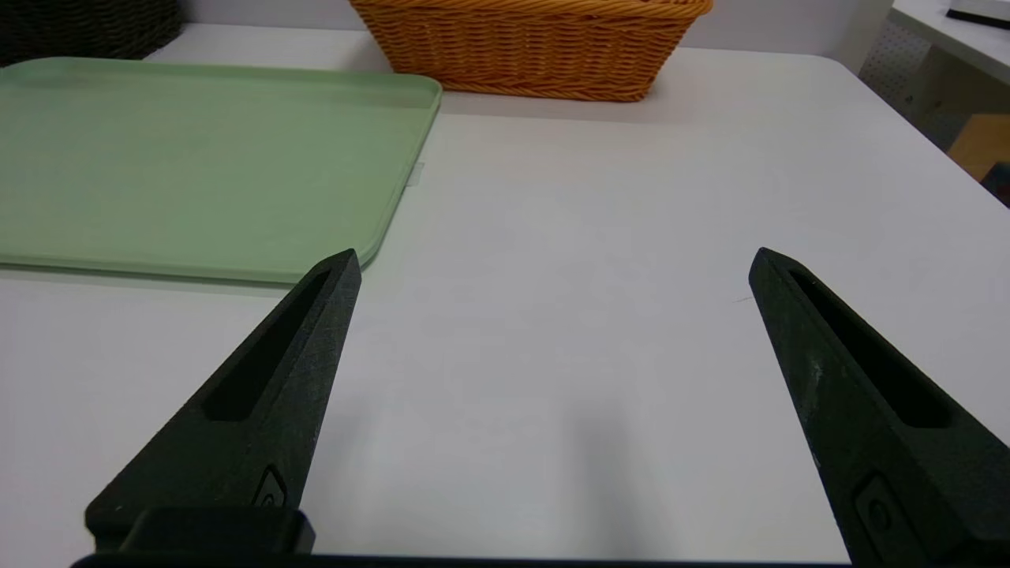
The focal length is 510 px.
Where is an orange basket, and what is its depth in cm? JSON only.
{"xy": [584, 50], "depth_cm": 40.5}
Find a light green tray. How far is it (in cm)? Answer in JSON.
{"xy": [191, 170], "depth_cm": 34.1}
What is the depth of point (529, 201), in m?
0.327
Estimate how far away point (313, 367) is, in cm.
9.2
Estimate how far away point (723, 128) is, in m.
0.414
